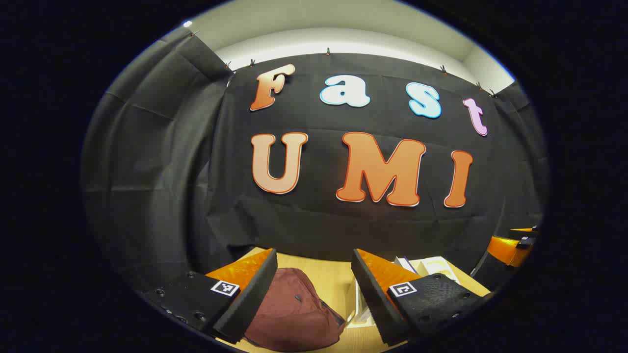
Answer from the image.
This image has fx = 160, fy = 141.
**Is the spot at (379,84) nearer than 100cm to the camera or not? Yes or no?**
Yes

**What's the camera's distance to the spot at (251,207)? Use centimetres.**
76.3cm

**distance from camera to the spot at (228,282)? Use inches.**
2.7in

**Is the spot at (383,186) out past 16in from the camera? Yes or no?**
Yes

